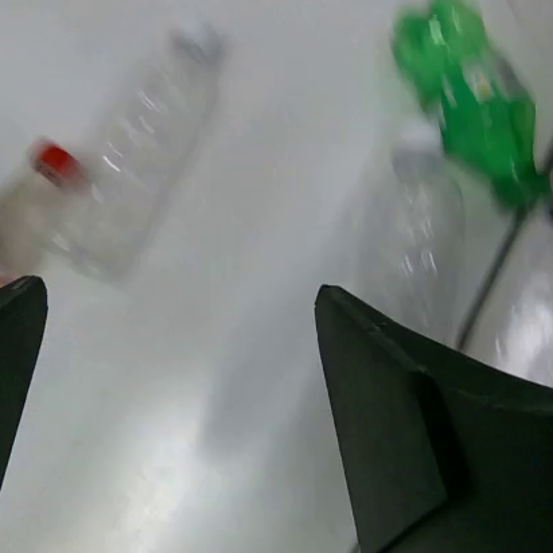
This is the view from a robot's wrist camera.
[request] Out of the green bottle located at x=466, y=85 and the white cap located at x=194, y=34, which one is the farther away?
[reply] The white cap.
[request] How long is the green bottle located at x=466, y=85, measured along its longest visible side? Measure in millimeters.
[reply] 158mm.
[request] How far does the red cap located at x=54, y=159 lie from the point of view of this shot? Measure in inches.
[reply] 15.5in.
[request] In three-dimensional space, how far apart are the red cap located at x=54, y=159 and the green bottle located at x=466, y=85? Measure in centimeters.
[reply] 29.5cm.
